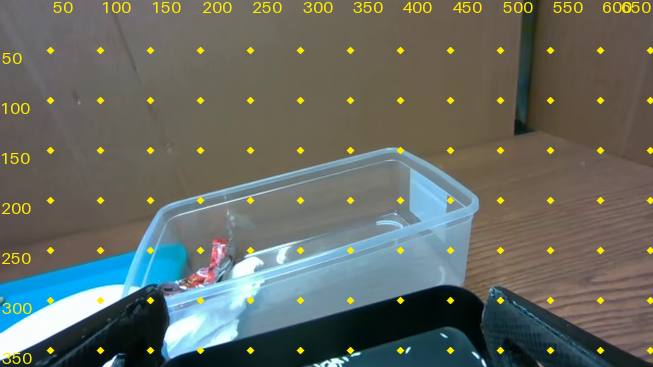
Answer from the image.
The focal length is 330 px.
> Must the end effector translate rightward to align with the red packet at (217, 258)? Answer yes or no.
no
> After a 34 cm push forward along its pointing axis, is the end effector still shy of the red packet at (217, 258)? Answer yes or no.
no
